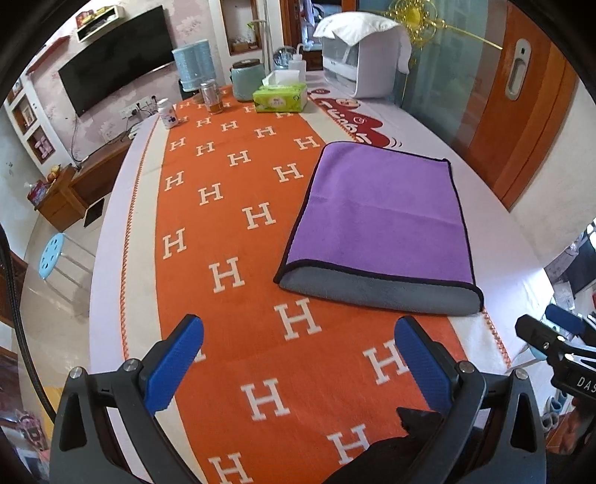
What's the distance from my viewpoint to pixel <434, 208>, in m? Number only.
0.344
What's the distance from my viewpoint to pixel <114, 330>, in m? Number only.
0.263
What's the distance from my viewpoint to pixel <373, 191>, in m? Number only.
0.363
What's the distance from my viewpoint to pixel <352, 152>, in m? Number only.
0.421
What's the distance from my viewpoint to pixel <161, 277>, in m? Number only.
0.309
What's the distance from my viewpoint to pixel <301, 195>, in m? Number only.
0.374
